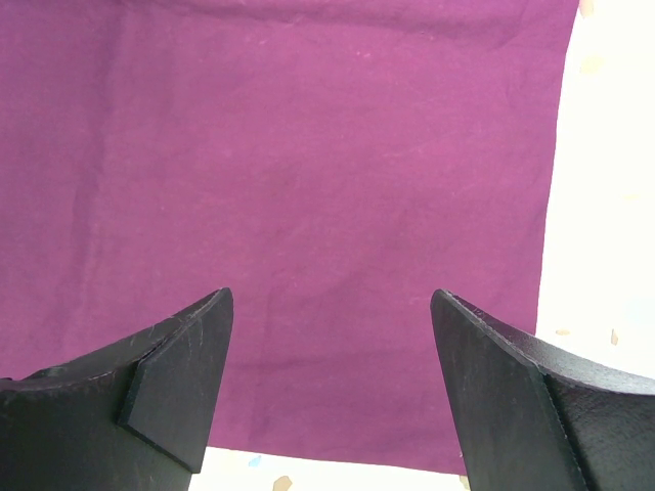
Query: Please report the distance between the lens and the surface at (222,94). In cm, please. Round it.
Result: 27 cm.
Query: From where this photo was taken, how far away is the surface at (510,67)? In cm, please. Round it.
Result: 27 cm.
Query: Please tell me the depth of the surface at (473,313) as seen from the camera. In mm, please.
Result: 116 mm.
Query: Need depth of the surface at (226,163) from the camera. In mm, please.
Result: 271 mm.
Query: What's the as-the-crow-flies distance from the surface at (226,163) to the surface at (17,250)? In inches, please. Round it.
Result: 6 in.
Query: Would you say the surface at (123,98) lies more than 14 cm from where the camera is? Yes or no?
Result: Yes.
